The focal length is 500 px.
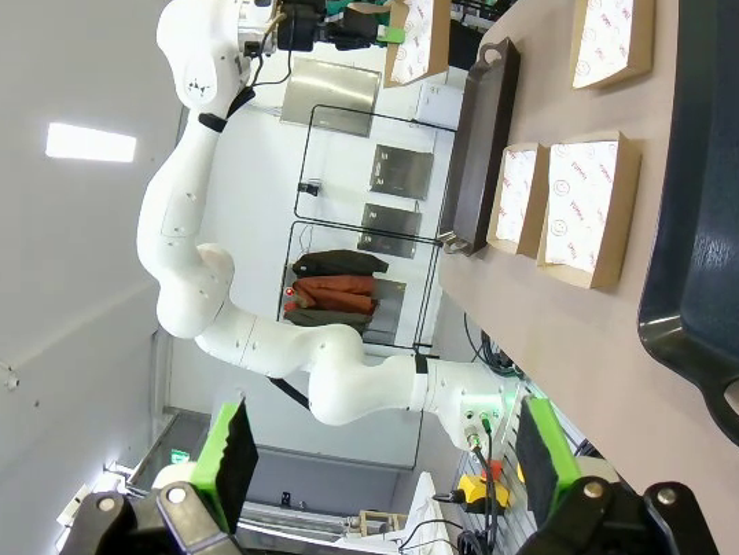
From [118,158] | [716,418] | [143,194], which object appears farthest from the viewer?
[143,194]

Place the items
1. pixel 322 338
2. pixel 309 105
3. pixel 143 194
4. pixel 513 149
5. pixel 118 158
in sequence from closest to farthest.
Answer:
pixel 513 149 < pixel 322 338 < pixel 118 158 < pixel 143 194 < pixel 309 105

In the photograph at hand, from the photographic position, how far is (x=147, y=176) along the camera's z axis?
3.44 metres

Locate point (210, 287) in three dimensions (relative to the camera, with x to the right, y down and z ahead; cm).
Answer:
(-27.3, 1.8, 82.7)

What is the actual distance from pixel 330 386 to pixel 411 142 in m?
3.73

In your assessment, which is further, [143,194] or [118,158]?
[143,194]

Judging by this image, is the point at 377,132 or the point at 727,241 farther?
the point at 377,132

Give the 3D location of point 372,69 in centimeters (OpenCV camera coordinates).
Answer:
(2.9, -187.7, 422.6)

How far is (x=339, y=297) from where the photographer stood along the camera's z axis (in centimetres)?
401.8

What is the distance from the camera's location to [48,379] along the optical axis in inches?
94.89

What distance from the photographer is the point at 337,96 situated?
4.24 metres

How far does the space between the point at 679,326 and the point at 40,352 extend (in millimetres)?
2878

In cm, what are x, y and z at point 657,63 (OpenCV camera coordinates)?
(26.5, -19.6, 37.4)

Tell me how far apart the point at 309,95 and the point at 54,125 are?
2.51 m

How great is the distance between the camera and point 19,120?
1840 mm

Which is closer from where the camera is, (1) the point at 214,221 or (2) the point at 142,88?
(2) the point at 142,88

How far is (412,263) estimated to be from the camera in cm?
442.3

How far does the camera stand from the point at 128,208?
10.597 ft

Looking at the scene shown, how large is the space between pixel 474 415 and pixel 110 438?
3341 mm

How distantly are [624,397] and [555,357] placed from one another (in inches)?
5.60

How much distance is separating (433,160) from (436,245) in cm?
76.8

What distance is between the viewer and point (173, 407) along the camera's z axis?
4.44 m

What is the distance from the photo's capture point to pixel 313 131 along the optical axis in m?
4.27
